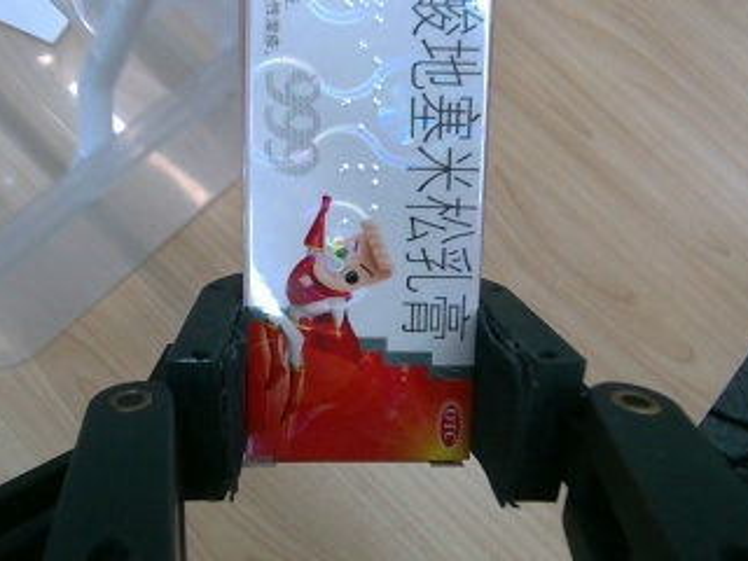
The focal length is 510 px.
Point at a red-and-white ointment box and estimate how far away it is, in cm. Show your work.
Pixel: (365, 85)
Endpoints: (246, 230), (480, 230)
Apparent span = 480 - 246 = 234 px
Physical span: about 4.1 cm
Depth = focal length * physical span / apparent span = 510 * 4.1 / 234 = 8.9 cm
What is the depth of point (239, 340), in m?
0.085
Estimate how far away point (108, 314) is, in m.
0.235
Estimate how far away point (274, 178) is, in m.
0.088
